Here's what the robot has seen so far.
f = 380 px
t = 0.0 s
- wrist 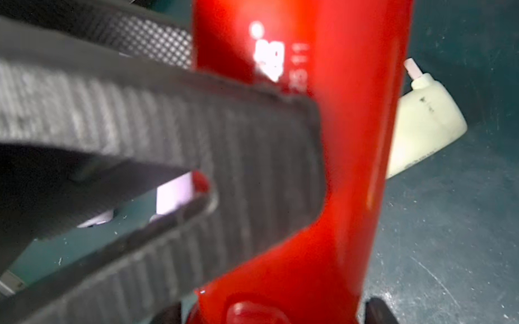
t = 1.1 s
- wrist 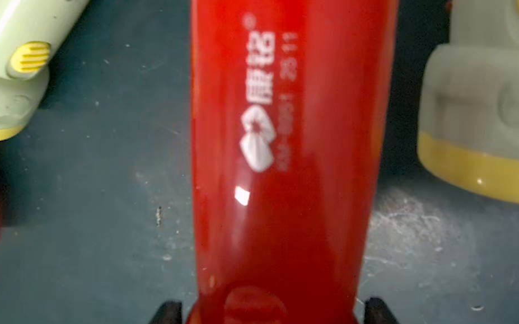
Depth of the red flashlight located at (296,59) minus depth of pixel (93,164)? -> -14.4cm
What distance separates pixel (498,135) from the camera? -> 8.8cm
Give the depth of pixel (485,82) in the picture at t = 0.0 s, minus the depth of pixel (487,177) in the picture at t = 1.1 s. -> 13.6cm
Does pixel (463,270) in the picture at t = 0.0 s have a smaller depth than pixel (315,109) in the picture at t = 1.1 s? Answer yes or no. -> no
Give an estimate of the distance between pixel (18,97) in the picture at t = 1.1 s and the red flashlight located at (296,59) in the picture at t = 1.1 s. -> 15.8cm
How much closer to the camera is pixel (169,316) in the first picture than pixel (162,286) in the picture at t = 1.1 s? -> 12.0cm
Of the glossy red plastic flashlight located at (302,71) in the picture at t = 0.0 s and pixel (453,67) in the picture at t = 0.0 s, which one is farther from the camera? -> pixel (453,67) in the picture at t = 0.0 s
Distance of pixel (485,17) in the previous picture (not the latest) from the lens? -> 22.7cm
